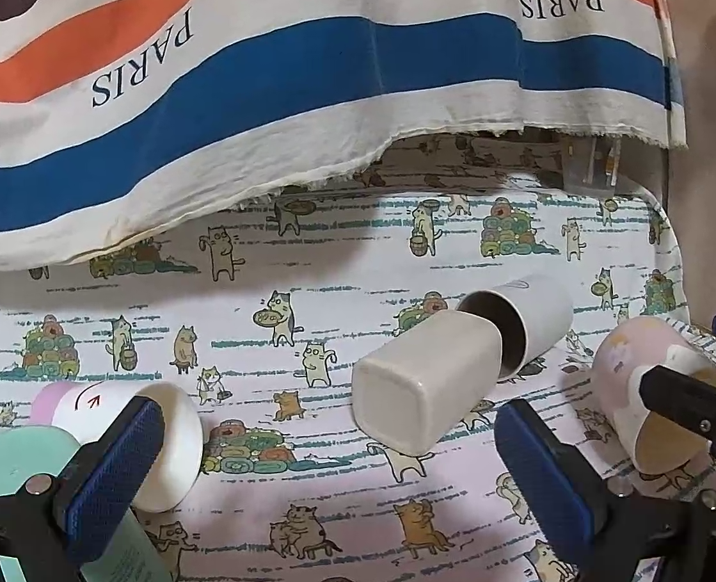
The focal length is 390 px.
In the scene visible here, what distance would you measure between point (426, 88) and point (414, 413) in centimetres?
27.3

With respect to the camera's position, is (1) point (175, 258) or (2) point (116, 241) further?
(1) point (175, 258)

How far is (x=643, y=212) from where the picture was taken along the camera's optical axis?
0.442 metres

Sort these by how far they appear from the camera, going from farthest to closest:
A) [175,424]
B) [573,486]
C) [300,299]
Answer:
[300,299] → [175,424] → [573,486]

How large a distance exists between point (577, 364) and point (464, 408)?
0.164m

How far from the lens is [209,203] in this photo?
249mm

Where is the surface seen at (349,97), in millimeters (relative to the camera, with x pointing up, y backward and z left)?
(132, -246, 4)

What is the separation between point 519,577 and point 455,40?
1.276 ft

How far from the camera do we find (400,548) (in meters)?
0.172

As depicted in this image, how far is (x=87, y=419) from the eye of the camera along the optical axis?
0.166 metres

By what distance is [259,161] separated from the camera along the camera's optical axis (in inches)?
9.53

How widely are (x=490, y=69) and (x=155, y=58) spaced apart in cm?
28.2

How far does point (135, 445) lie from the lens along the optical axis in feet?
0.283

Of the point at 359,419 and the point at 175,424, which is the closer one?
the point at 175,424

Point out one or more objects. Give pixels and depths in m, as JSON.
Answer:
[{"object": "mint cup", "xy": [126, 579], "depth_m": 0.097}]

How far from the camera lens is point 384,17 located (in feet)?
0.922

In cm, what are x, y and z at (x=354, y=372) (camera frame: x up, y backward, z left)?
(-5.3, -25.3, 0.2)

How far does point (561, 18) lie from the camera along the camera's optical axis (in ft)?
1.119
